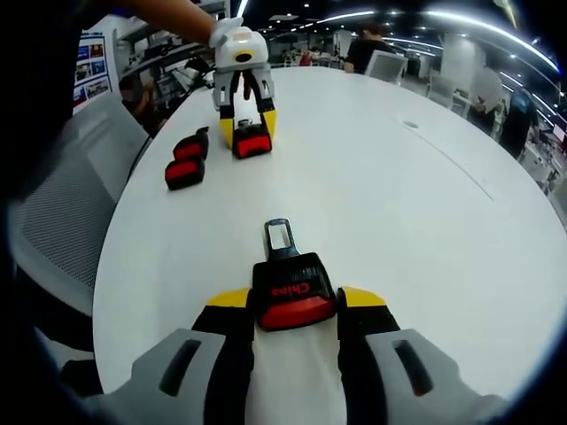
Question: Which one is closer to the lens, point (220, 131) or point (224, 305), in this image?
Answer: point (224, 305)

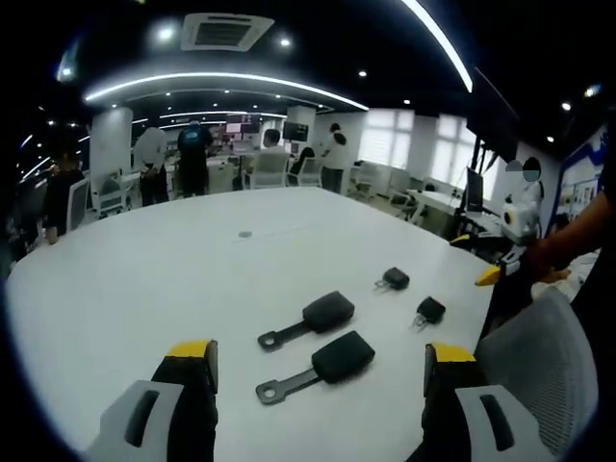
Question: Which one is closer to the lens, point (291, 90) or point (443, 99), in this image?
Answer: point (443, 99)

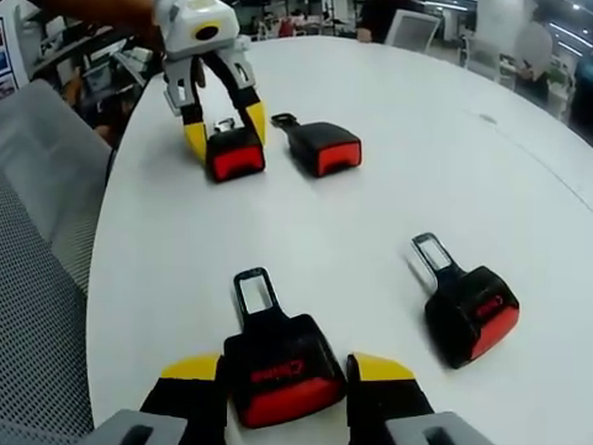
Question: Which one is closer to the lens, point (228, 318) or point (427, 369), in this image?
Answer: point (427, 369)

